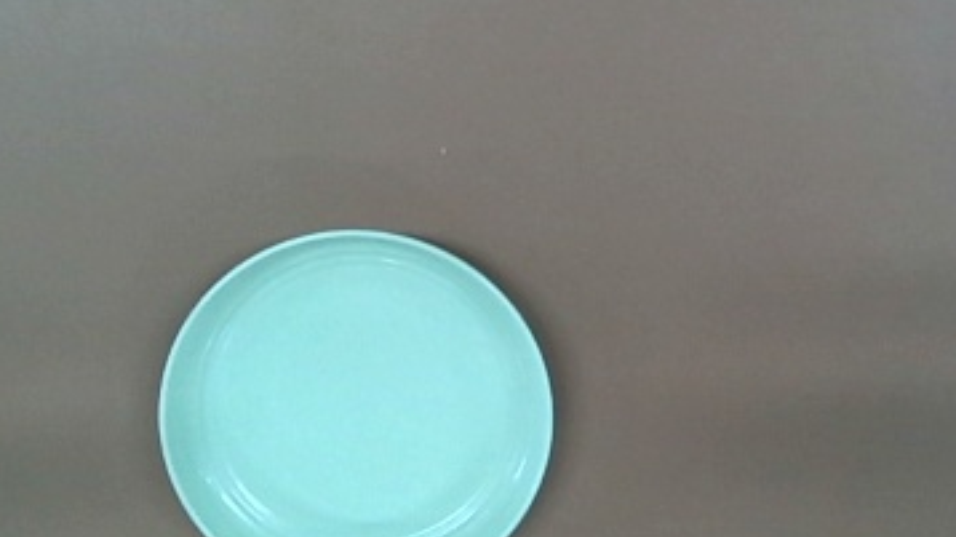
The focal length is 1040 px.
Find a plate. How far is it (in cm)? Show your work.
Pixel: (356, 391)
Edge pixels: (161, 416), (551, 416)
Span in the image = 551 - 161 = 390 px
Actual span ~ 19.8 cm
Distance = focal length * actual span / span in the image = 1040 * 19.8 / 390 = 52.8 cm
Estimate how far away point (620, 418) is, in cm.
56.0
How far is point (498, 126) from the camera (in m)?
0.534
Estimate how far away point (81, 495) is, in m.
0.550
